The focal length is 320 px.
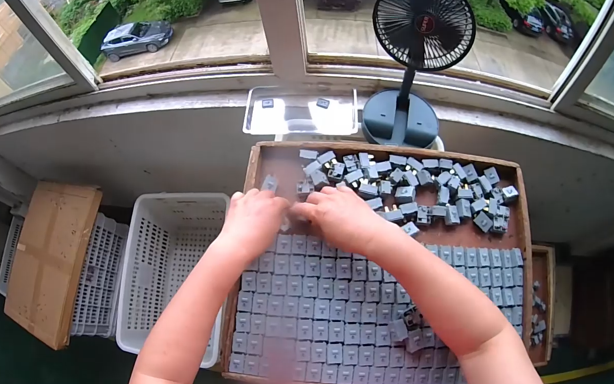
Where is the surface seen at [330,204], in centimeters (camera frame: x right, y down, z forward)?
(3.1, 1.6, 42.1)

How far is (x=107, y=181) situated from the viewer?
1.18m

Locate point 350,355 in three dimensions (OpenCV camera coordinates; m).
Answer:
(0.066, 0.230, 0.402)

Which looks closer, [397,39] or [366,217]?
[366,217]

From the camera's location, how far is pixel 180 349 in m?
0.30

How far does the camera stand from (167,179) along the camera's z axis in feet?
3.79

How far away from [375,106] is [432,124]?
12.6 cm

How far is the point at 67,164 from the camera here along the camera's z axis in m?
1.13

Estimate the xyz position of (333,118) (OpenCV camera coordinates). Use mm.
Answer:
(60, -164, 691)

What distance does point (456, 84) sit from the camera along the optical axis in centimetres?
63.0

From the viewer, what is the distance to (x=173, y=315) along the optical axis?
317 millimetres

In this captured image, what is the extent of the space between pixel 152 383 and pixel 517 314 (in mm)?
535

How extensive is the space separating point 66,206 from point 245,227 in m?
1.02

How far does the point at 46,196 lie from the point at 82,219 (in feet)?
0.92

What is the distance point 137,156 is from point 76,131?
1.022 ft

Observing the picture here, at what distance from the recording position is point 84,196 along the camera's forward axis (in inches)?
38.58

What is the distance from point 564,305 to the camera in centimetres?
125.9

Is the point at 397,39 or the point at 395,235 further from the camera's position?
the point at 397,39

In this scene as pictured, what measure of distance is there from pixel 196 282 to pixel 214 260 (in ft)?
0.12

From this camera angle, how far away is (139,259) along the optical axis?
3.230 ft
